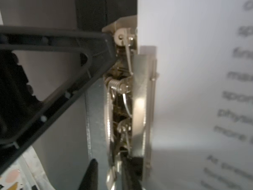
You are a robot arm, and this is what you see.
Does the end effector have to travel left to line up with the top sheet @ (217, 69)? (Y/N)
N
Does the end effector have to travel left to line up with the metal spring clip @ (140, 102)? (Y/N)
N
